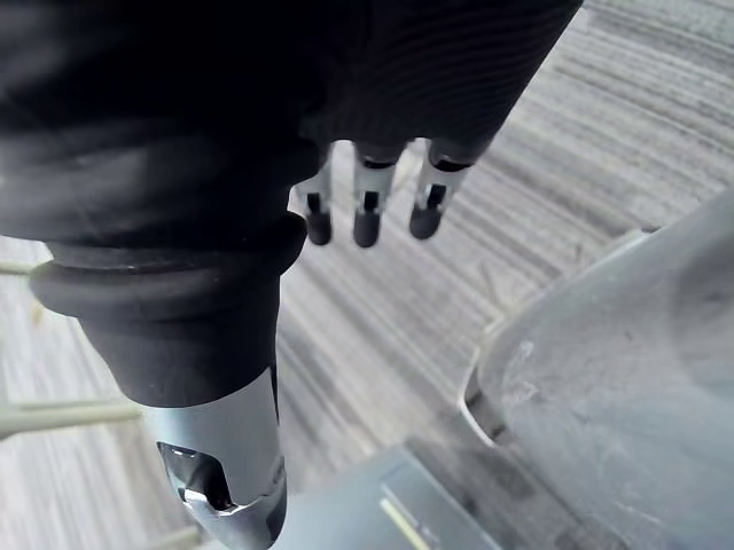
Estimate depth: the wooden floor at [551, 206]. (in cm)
44.4 centimeters.
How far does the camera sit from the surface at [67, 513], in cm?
124.0 centimeters.
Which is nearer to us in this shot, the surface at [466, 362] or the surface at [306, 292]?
The surface at [466, 362].
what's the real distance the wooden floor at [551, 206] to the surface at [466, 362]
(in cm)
23.4 centimeters.
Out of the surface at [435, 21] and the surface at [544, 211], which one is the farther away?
The surface at [544, 211].
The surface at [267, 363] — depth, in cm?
7.4 centimeters.
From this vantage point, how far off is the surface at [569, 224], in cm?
43.1 centimeters.
